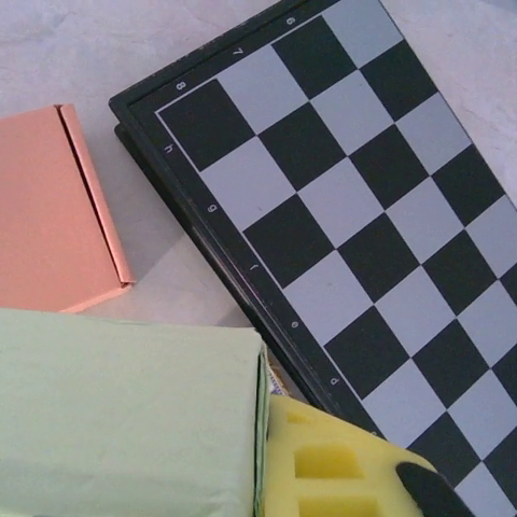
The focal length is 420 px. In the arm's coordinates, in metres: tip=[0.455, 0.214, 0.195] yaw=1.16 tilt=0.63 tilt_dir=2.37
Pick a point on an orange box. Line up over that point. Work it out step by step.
Orange box: pixel (9, 226)
Spot straight below the gripper: (185, 357)
Error right in the image: about -0.088 m
Error up in the image: about 0.066 m
Image right, in the arm's axes = (cos(yaw), sin(yaw)) = (cos(1.16), sin(1.16)) = (0.399, 0.917)
Image up, in the arm's axes = (-sin(yaw), cos(yaw)) = (-0.917, 0.399)
Move = error right * image right + error up * image up = -0.088 * (0.399, 0.917) + 0.066 * (-0.917, 0.399) = (-0.096, -0.054) m
New position = tip + move = (0.455, 0.214) + (-0.096, -0.054) = (0.359, 0.160) m
Distance to move = sqrt((-0.096)^2 + (-0.054)^2) = 0.110 m
Already lined up (within 0.02 m)? 0.110 >= 0.02, so no
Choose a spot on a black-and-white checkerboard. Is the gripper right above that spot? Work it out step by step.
Black-and-white checkerboard: pixel (302, 142)
Spot straight below the gripper: (185, 357)
Error right in the image: about 0.065 m
Error up in the image: about 0.121 m
Image right, in the arm's axes = (cos(yaw), sin(yaw)) = (cos(1.16), sin(1.16)) = (0.399, 0.917)
Image up, in the arm's axes = (-sin(yaw), cos(yaw)) = (-0.917, 0.399)
Move = error right * image right + error up * image up = 0.065 * (0.399, 0.917) + 0.121 * (-0.917, 0.399) = (-0.085, 0.108) m
New position = tip + move = (0.455, 0.214) + (-0.085, 0.108) = (0.370, 0.322) m
Distance to move = sqrt((-0.085)^2 + 0.108^2) = 0.137 m
Lined up (within 0.02 m)? 0.137 >= 0.02, so no
